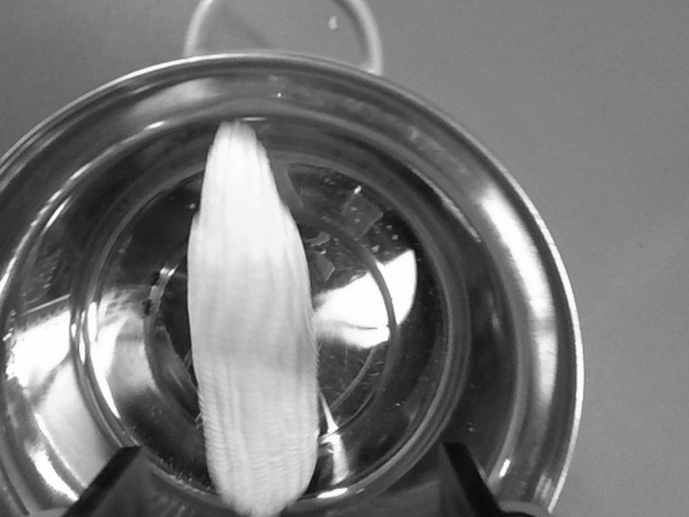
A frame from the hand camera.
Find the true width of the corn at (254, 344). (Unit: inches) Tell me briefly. Close to 1.9 inches.
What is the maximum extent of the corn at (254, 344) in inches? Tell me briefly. About 6.5 inches, I think.
